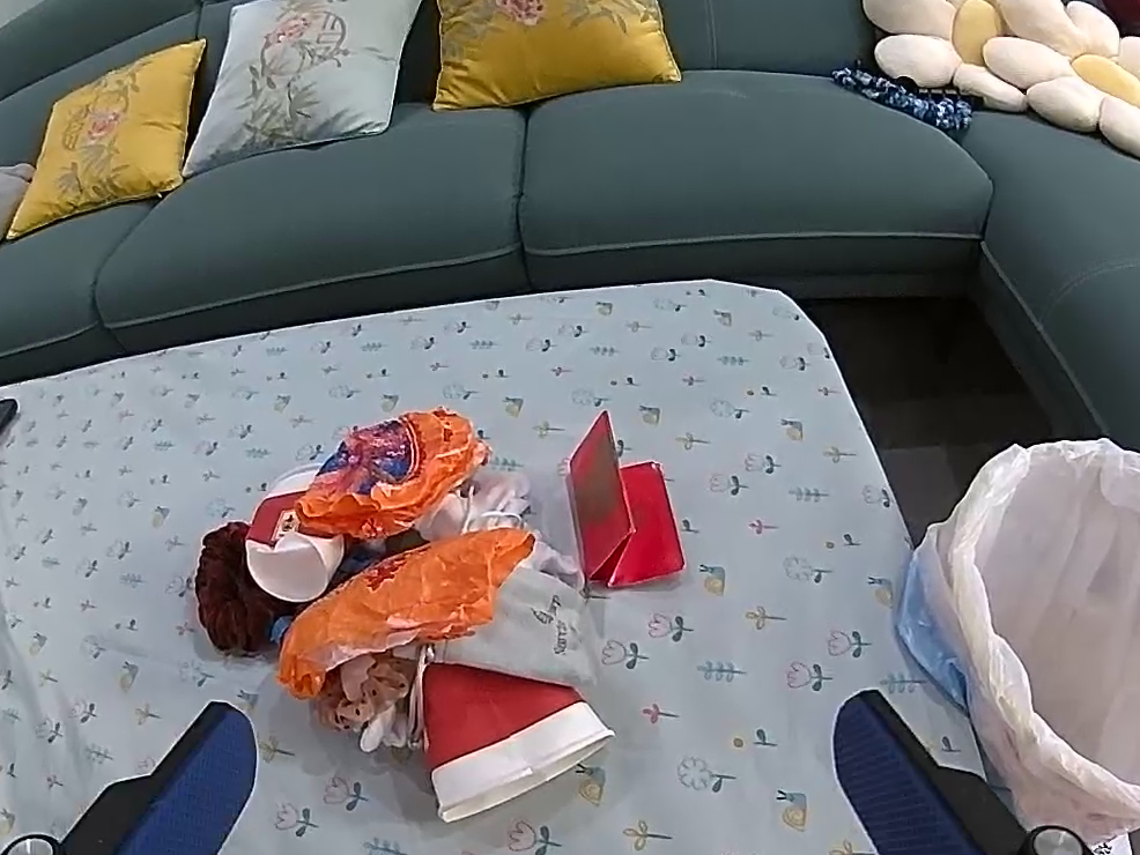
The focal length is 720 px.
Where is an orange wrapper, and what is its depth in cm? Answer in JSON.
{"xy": [436, 589], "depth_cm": 31.0}
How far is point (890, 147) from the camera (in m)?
0.858
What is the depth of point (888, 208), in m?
0.843
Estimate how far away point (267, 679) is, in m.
0.374
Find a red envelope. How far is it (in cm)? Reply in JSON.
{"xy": [623, 517], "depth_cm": 36.4}
